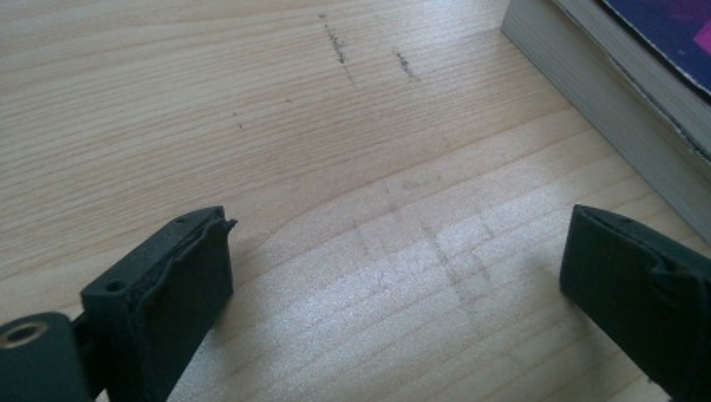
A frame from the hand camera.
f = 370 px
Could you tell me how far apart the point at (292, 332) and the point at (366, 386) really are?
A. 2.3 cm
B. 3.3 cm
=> A.
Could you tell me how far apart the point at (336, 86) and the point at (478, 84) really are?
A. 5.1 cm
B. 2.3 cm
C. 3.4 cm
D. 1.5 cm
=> A.
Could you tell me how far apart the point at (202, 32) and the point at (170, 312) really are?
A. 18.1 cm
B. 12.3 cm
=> B.
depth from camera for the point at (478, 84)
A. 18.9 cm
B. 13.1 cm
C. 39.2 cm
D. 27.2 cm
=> B.
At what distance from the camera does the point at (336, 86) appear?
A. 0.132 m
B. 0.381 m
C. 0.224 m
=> A.
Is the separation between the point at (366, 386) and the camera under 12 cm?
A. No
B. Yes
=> B.
